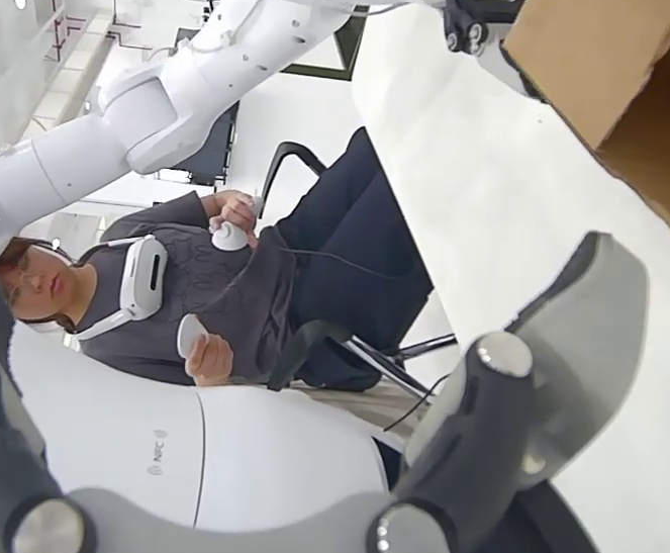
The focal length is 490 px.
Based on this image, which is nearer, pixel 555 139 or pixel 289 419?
pixel 555 139

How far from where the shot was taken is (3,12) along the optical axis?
16.957 ft

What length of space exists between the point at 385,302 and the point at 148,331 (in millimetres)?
452

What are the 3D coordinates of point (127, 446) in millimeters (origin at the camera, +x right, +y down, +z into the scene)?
(-176, 144, 402)

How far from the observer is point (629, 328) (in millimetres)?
88

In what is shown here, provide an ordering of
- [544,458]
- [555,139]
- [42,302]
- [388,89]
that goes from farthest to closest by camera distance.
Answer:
1. [42,302]
2. [388,89]
3. [555,139]
4. [544,458]

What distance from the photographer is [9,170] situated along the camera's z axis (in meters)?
0.444

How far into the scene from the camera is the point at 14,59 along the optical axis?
5534 mm

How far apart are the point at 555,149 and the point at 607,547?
223mm

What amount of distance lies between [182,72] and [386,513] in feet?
1.475

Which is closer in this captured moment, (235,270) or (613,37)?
(613,37)

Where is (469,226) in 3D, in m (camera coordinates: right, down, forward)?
(0.107, -0.042, 0.412)

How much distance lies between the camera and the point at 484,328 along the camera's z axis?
1.293ft

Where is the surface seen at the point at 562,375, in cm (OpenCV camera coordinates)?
(3.6, 1.6, 8.7)

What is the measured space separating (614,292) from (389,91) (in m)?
0.524

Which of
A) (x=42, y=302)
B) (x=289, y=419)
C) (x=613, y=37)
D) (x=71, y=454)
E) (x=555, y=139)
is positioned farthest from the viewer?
(x=42, y=302)

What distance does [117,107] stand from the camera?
44.2 centimetres

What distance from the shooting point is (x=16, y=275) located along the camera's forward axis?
0.799m

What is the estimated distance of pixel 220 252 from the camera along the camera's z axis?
0.965 metres

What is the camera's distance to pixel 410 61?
0.513 m

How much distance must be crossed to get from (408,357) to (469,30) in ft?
2.493

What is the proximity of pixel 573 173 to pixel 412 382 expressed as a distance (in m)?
0.660

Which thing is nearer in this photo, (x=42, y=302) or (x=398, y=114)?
(x=398, y=114)
